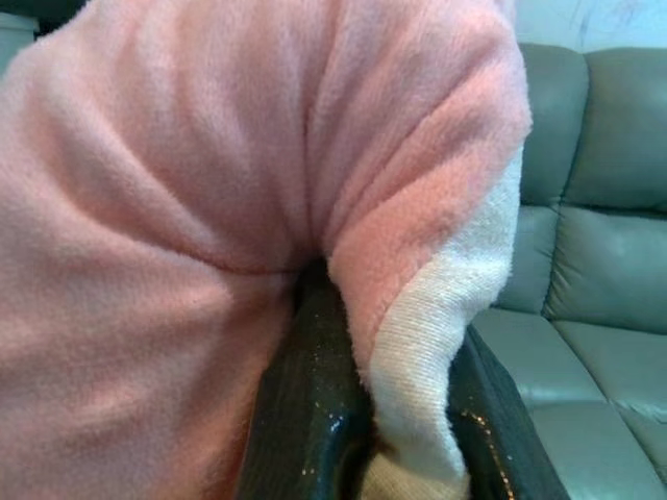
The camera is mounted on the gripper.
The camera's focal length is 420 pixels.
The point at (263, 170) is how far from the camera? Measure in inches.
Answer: 3.0 in
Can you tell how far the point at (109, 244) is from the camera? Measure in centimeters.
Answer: 6.9 cm
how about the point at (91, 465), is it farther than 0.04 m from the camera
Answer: yes
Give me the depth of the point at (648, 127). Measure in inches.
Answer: 35.2 in
